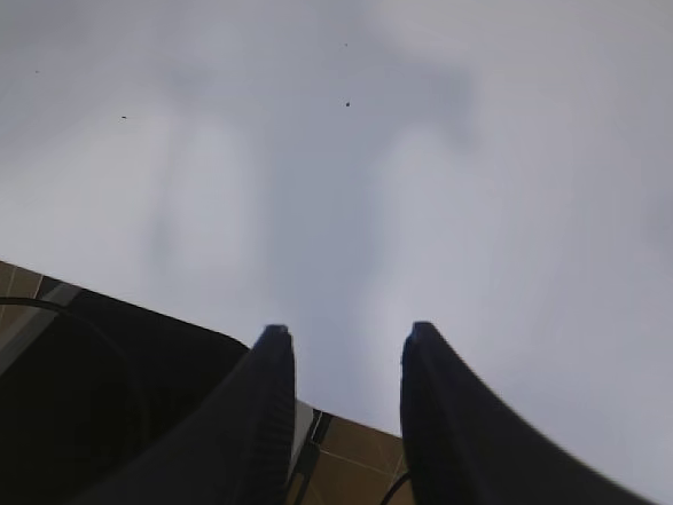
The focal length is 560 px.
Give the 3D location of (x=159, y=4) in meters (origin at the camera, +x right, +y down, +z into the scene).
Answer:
(-0.102, -0.144, 0.323)

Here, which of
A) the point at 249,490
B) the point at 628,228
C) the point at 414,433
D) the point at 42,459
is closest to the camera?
the point at 249,490

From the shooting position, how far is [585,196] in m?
0.319

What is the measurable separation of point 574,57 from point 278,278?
212mm

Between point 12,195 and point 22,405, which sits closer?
point 12,195

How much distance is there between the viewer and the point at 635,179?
1.036 feet

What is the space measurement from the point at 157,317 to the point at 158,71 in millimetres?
162

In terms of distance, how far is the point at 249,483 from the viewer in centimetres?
7.5

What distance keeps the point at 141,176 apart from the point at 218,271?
72 mm

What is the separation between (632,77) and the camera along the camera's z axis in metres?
0.310

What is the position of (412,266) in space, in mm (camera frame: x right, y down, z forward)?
(44, 8, 330)

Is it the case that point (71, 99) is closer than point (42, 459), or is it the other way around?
point (71, 99)

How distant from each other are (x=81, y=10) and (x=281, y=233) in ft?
0.570

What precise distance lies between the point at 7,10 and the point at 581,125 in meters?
0.340

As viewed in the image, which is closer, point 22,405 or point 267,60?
point 267,60

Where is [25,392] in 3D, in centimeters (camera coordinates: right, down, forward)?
(-28.2, 12.7, 53.1)

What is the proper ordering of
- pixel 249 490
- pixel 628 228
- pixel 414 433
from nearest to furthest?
pixel 249 490
pixel 414 433
pixel 628 228

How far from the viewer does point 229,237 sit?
33.5 cm

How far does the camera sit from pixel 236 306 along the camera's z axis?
0.340 m

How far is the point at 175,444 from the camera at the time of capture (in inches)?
3.04

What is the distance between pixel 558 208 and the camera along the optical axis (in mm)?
320

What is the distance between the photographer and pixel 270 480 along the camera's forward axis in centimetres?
9.4

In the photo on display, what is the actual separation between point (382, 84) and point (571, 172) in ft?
0.392
